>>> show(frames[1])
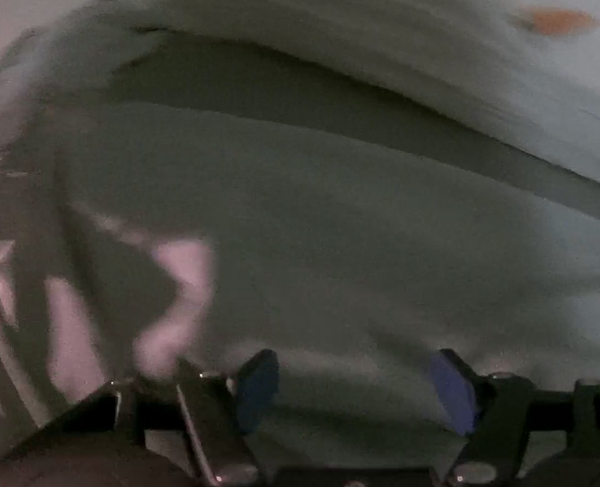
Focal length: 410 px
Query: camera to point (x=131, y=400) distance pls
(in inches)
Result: 3.3 in
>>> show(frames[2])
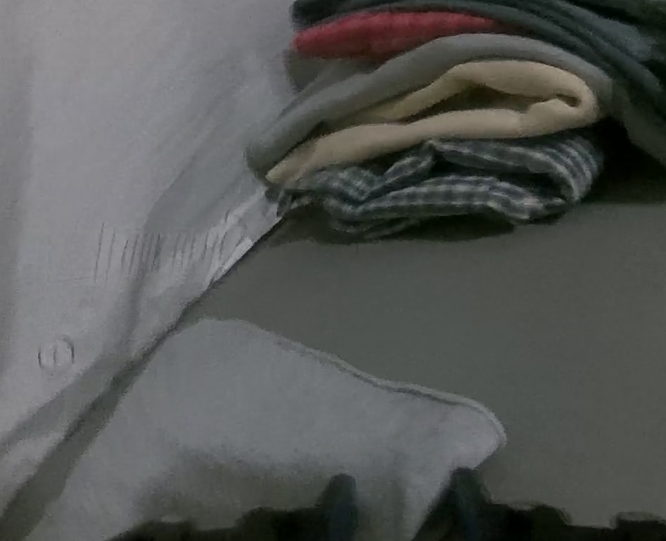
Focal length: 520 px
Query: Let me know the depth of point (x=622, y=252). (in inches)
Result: 8.1 in
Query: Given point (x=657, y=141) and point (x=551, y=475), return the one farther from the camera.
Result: point (x=657, y=141)
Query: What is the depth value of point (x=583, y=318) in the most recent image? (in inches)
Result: 7.4 in
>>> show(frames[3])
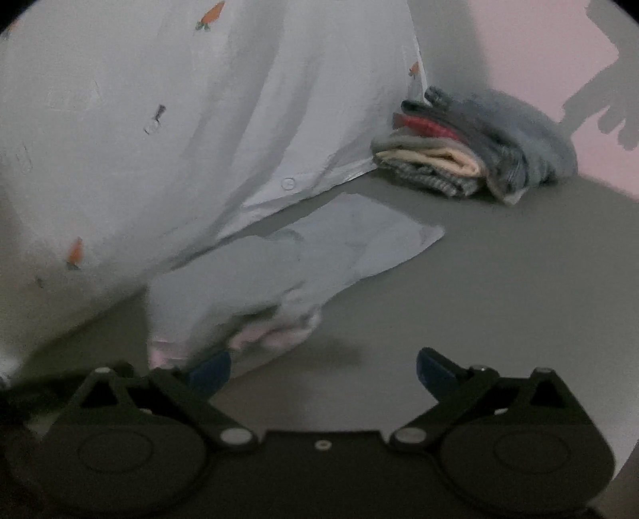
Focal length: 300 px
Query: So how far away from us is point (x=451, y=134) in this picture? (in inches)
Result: 17.7 in
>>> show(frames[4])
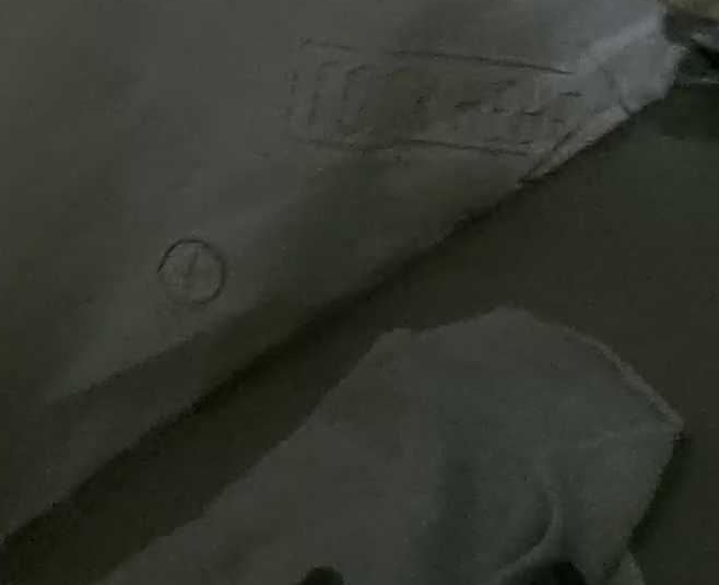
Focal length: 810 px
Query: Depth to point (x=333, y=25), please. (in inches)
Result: 11.3 in
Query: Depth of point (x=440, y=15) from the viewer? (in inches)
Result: 11.4 in
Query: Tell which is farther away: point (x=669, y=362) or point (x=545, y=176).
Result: point (x=545, y=176)
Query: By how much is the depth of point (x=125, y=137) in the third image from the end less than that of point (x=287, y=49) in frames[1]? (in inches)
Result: 4.9 in
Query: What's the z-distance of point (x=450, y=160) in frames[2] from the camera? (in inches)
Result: 10.7 in
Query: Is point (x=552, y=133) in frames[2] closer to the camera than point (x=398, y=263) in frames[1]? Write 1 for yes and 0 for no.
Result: 1
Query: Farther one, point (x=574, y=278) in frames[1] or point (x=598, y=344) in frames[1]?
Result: point (x=574, y=278) in frames[1]
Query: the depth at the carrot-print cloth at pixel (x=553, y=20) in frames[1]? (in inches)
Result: 10.2 in
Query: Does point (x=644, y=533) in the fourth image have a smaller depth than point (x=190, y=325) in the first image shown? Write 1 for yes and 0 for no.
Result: 1
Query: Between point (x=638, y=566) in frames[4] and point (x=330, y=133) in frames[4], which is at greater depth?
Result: point (x=330, y=133) in frames[4]
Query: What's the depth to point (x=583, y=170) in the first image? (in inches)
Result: 13.3 in
